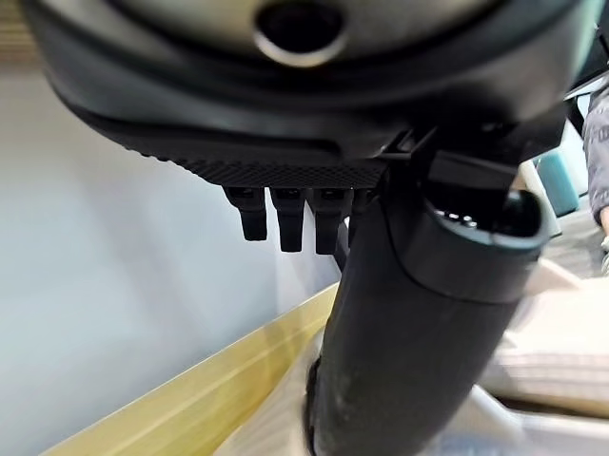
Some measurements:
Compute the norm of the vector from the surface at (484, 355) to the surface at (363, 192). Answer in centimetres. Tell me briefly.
The distance of the surface at (484, 355) from the surface at (363, 192) is about 5.7 centimetres.

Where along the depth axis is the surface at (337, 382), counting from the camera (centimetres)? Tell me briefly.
The z-distance from the camera to the surface at (337, 382) is 8.2 centimetres.

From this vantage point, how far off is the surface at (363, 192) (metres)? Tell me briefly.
The surface at (363, 192) is at a depth of 0.097 metres.

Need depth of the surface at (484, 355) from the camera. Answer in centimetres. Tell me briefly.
The camera is separated from the surface at (484, 355) by 6.6 centimetres.

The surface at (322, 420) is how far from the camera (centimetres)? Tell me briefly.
In this image, the depth of the surface at (322, 420) is roughly 9.3 centimetres.

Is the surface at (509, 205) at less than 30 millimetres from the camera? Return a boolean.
false

